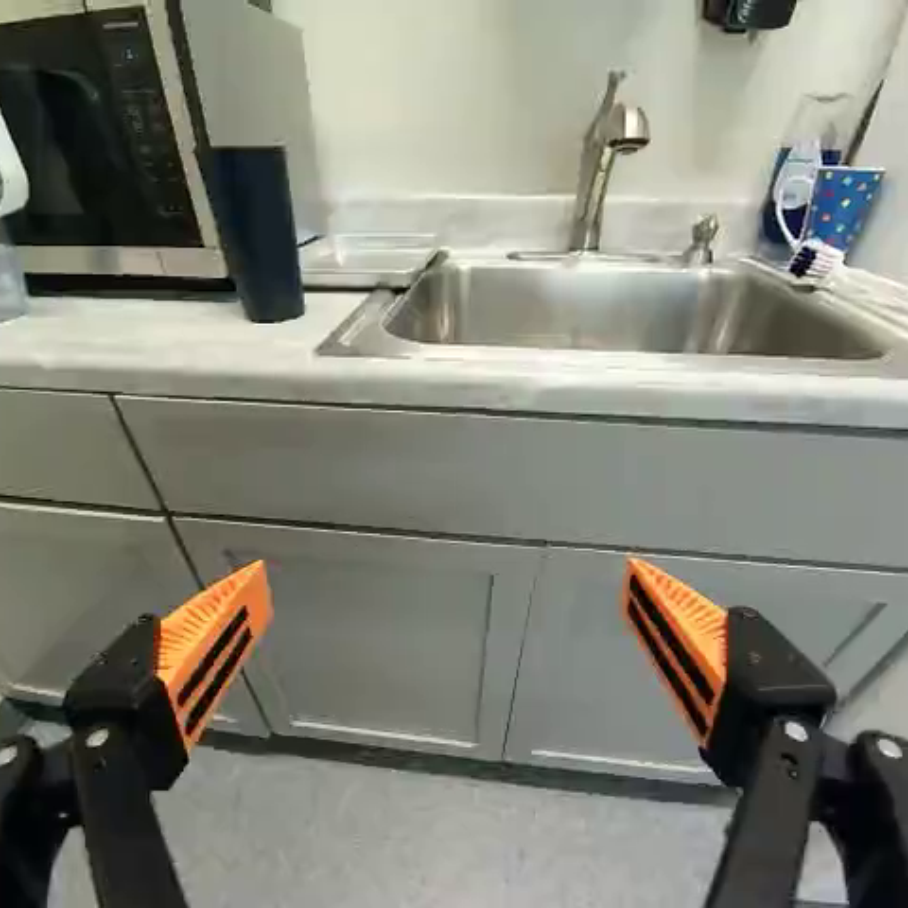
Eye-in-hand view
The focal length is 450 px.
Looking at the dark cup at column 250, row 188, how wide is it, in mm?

Approximately 73 mm.

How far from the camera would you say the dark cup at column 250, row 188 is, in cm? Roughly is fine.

Roughly 42 cm from the viewpoint.

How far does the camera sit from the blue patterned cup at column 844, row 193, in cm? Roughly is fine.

I'd say 60 cm.

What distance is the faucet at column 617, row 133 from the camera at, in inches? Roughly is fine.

It's roughly 20 in from the lens.

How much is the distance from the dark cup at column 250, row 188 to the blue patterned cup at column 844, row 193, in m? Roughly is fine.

Just about 0.77 m.

